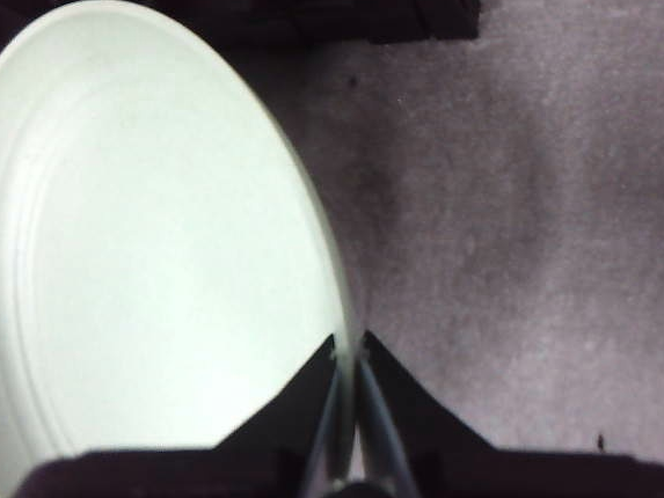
### Which sits in front relative to the camera, the point at (x=147, y=56) or the point at (x=75, y=108)? Reply in plain English.
Of the point at (x=75, y=108) and the point at (x=147, y=56), the one nearer the lens is the point at (x=147, y=56).

### what depth is the point at (x=472, y=158) at
In centimetres, please. Reply in plain English.
Measured from the camera, the point at (x=472, y=158) is 19.9 centimetres away.

### the depth at the point at (x=617, y=361) (centimetres)? Reply in plain English.
The point at (x=617, y=361) has a depth from the camera of 17.7 centimetres.

